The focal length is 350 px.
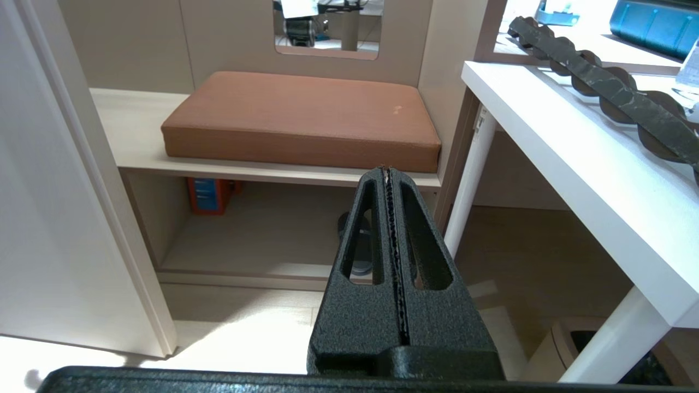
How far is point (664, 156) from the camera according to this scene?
1.174ft

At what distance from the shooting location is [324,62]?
113.8 cm

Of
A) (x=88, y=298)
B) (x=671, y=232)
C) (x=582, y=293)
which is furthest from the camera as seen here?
(x=582, y=293)

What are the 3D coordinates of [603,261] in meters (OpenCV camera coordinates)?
(0.926, 0.223, 1.270)

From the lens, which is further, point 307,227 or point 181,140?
point 307,227

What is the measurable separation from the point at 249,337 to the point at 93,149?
610 mm

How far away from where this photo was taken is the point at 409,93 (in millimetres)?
1095

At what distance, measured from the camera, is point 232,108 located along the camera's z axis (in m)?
0.901

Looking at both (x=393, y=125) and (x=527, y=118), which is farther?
(x=393, y=125)

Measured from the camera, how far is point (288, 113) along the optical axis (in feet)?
2.972

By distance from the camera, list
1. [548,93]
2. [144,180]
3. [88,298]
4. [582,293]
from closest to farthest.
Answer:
[548,93]
[88,298]
[144,180]
[582,293]

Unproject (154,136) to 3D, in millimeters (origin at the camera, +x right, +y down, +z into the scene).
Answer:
(-532, -174, 935)

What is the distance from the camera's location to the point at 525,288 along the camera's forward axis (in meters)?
1.142

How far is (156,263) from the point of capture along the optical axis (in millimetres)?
1011

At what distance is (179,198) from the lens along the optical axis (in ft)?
3.621

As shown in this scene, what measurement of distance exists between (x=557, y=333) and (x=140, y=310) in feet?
2.918

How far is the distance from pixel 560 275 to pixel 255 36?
1.288 meters

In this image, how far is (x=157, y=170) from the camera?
82.0 centimetres

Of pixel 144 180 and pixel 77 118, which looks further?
pixel 144 180

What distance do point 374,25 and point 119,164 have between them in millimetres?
827

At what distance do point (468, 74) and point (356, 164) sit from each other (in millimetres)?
333

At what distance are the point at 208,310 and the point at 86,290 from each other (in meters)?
0.319

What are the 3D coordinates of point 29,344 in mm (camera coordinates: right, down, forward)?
(-813, 360, 873)
